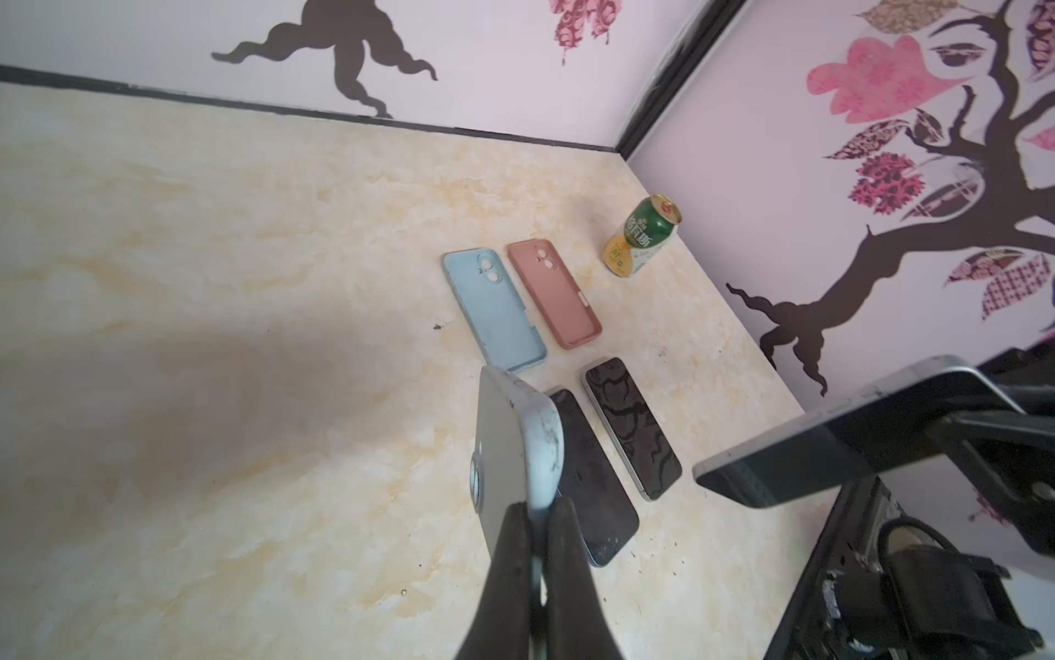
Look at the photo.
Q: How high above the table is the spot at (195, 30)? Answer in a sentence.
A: It's 43 mm up.
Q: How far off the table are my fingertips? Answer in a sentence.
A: I'd estimate 225 mm.
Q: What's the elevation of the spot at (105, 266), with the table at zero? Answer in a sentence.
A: It's 0 mm up.
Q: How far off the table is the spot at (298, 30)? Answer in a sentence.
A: It's 63 mm up.
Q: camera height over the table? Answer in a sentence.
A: The camera is at 319 mm.
